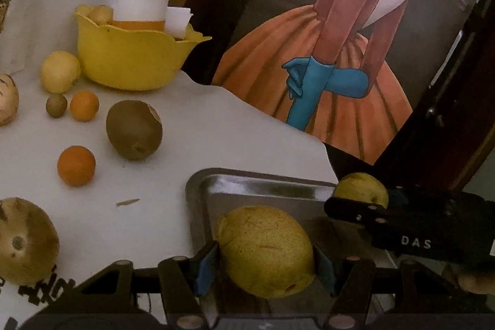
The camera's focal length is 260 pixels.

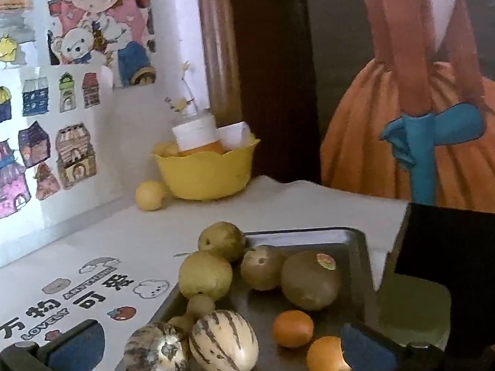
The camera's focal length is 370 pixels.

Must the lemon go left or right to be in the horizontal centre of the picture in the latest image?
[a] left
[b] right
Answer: [b] right
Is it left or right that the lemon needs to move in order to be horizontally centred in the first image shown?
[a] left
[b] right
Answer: [b] right
